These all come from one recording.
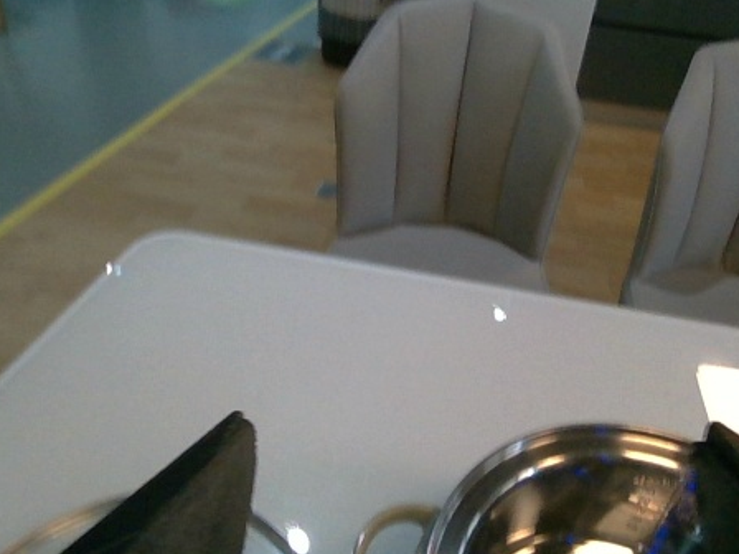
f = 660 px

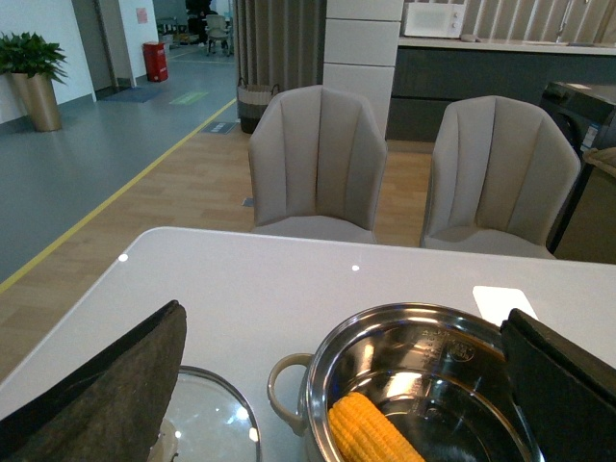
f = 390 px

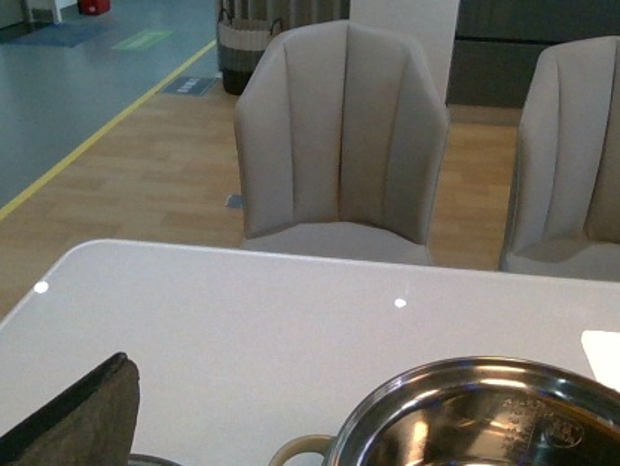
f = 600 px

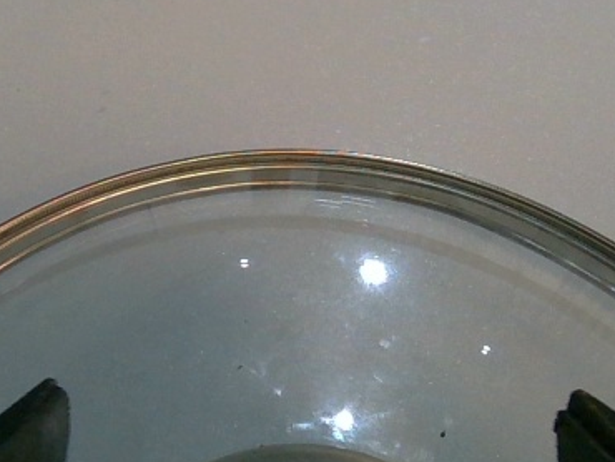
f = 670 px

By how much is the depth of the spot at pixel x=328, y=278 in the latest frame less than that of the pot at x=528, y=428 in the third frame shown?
0.2 m

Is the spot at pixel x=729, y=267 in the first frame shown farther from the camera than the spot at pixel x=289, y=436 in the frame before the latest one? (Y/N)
Y

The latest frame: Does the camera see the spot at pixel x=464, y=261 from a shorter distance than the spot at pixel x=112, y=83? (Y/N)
Y

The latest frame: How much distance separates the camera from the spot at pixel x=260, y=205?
0.2 m

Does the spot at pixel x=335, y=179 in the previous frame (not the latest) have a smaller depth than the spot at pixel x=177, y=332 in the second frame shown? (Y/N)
N

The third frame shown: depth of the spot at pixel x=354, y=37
1.3 m

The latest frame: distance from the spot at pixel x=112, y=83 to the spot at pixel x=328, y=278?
0.1 m

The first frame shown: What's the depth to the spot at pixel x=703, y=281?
1.3 m

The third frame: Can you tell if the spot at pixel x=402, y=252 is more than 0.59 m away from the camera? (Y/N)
Y

